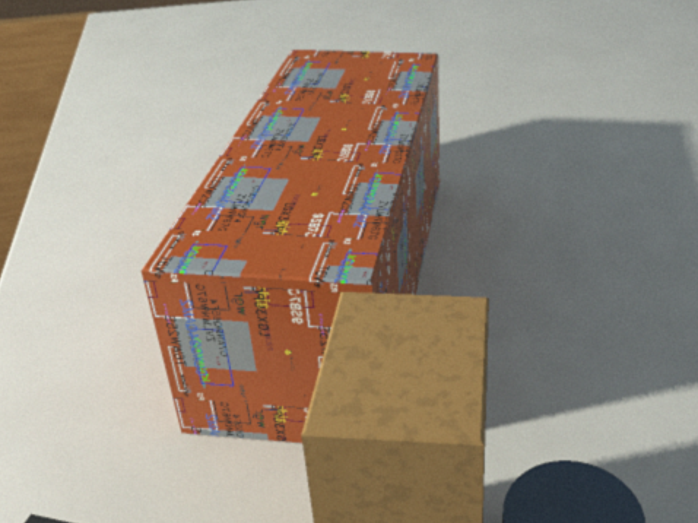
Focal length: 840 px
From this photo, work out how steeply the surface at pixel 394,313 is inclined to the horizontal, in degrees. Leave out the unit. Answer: 0
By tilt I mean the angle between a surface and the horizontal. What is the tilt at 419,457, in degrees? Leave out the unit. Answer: 90
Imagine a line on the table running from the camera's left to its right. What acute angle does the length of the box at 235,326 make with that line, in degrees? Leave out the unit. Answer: 79
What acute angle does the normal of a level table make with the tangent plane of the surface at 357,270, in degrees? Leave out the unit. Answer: 90
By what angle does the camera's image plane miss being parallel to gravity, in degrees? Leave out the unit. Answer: 36
